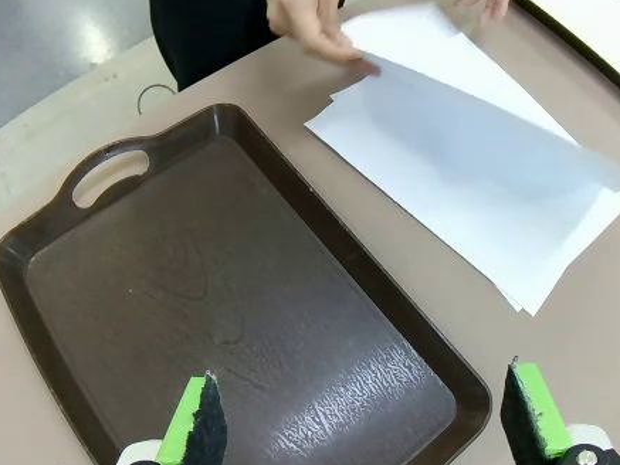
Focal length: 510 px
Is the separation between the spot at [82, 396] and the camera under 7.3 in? no
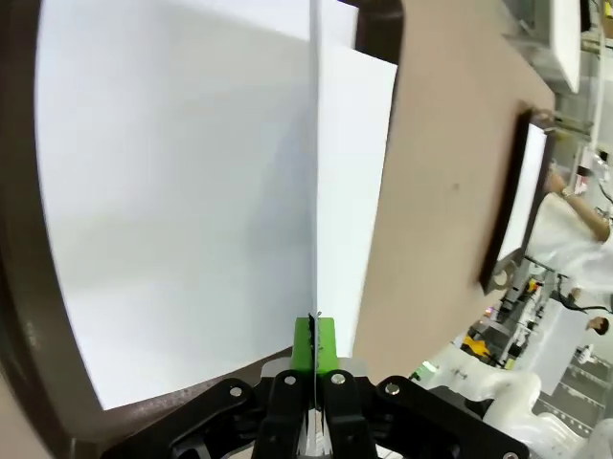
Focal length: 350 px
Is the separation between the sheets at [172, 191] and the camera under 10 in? yes
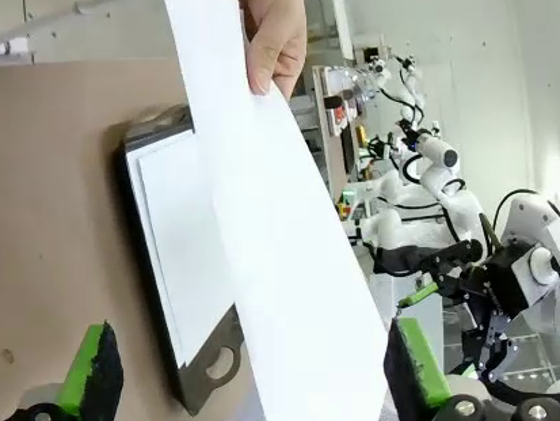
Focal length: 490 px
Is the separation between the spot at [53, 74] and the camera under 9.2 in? no
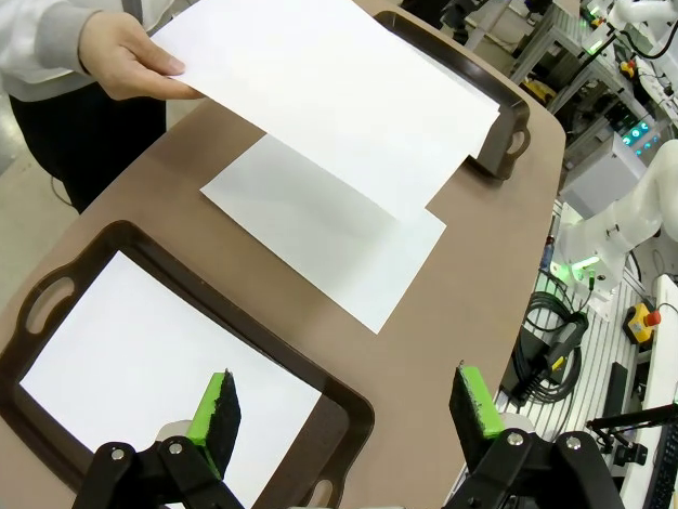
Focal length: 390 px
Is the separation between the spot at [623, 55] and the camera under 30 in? no
